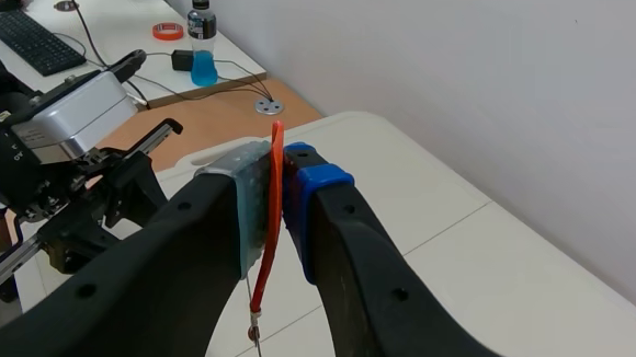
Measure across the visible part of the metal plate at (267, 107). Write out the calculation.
True size ≈ 7.5 cm
Edge pixels: (254, 106), (284, 106)
Size in the image = 284 − 254 = 30 px
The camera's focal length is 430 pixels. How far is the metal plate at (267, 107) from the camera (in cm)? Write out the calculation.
Distance = focal length × true size / size in the image = 430 × 7.5 / 30 = 107.5 cm
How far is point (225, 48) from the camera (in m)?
1.29
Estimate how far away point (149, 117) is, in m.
1.01
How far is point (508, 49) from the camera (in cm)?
64.3
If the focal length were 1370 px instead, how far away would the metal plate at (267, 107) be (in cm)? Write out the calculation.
Distance = focal length × true size / size in the image = 1370 × 7.5 / 30 = 342.5 cm
